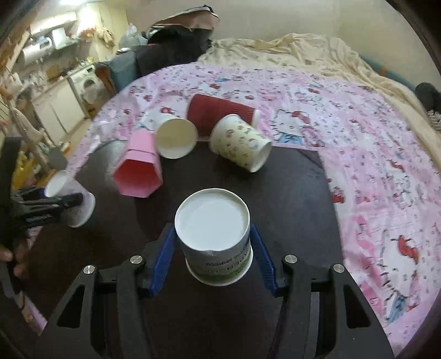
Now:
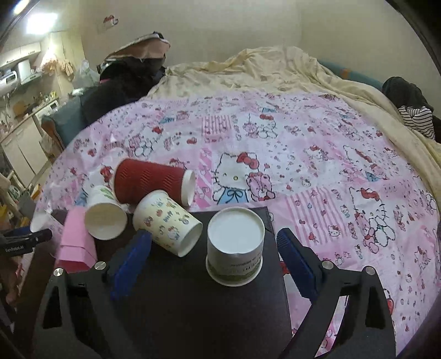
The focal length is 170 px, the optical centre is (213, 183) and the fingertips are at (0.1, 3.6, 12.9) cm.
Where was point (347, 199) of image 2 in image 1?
[380, 161]
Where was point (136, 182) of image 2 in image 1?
[209, 110]
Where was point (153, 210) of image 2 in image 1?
[234, 125]
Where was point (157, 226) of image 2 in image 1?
[237, 138]
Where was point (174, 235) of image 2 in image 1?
[254, 144]
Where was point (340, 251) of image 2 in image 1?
[376, 194]
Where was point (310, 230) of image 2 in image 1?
[353, 172]
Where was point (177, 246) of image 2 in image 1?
[255, 155]
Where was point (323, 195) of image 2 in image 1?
[362, 152]
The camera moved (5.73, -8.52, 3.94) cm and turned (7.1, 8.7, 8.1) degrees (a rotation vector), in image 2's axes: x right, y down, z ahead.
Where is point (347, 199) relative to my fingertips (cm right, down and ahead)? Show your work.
Same point in image 1: (380, 161)
Lens distortion: too large to triangulate
Estimated depth ≈ 22.7 cm
Right of the camera ≈ 23.3 cm
Down from the camera ≈ 2.7 cm
From the fingertips = (right, down, depth) - fingertips = (23.3, 2.7, 22.7) - (0.1, 3.6, 12.9) = (23.2, -0.9, 9.8) cm
Between the fingers? no
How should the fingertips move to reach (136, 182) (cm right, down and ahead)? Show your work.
Same point in image 1: (209, 110)
Lens distortion: too large to triangulate
Estimated depth ≈ 24.5 cm
Right of the camera ≈ -12.0 cm
Down from the camera ≈ -0.2 cm
From the fingertips = (right, down, depth) - fingertips = (-12.0, -0.2, 24.5) - (0.1, 3.6, 12.9) = (-12.1, -3.8, 11.6) cm
Between the fingers? no
